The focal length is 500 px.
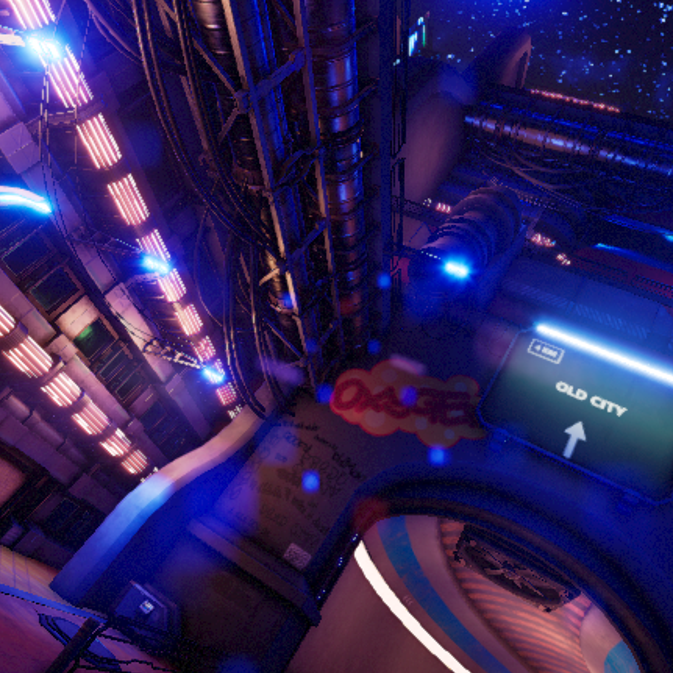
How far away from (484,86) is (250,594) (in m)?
44.0

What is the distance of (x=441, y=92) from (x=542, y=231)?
13923mm

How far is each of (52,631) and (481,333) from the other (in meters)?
19.4

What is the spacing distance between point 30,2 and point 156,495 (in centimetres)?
1299

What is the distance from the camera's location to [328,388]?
73.7 ft

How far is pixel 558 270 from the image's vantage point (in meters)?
27.6

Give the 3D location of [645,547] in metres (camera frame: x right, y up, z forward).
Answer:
(11.12, -7.59, 17.14)

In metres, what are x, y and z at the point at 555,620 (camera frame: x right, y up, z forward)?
(13.29, -17.28, 28.88)

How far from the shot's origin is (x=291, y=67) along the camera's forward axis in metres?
12.2

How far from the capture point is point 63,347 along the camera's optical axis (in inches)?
575

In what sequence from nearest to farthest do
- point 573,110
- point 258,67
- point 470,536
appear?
point 258,67
point 470,536
point 573,110

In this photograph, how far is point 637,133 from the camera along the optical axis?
40.6m

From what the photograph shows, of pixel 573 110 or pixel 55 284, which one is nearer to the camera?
pixel 55 284

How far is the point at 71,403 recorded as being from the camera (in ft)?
49.4

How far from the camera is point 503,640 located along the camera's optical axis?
3730cm

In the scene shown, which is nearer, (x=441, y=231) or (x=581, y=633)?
(x=441, y=231)

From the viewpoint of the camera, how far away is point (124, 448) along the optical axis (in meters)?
17.8

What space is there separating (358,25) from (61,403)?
530 inches

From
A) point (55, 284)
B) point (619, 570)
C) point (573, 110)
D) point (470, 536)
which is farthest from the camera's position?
point (573, 110)

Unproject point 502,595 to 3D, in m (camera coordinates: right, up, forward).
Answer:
(10.83, -16.97, 31.30)

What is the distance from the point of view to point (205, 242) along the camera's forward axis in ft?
62.4

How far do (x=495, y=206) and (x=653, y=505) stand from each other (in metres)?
14.6

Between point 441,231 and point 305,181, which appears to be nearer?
point 305,181
